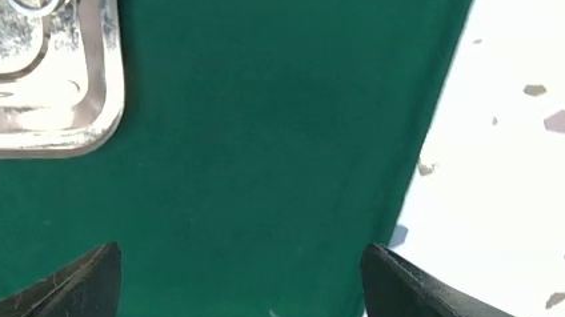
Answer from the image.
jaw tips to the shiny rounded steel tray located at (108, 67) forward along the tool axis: 11.8 centimeters
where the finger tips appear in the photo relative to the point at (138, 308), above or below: above
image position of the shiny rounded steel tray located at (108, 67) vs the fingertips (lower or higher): higher
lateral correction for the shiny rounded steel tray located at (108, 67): left
